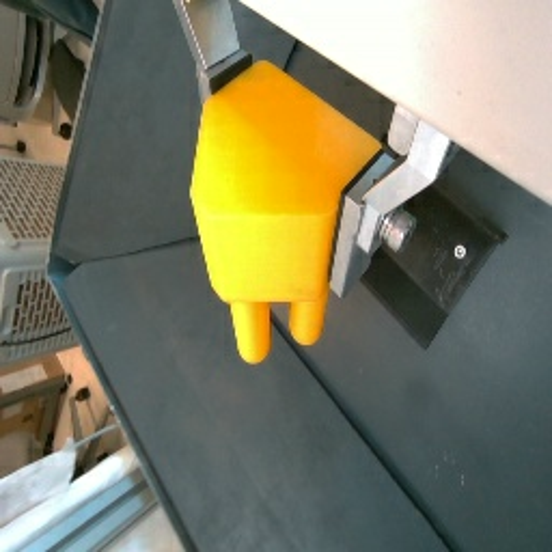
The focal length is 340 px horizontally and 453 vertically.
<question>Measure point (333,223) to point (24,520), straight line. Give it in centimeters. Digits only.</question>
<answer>43</answer>
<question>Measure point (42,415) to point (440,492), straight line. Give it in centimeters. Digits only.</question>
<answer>249</answer>
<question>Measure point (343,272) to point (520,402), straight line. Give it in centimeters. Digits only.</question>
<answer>31</answer>
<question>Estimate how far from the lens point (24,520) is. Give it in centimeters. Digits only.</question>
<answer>36</answer>
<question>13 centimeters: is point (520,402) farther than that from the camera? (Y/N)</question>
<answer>Y</answer>
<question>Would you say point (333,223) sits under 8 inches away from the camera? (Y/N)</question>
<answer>Y</answer>
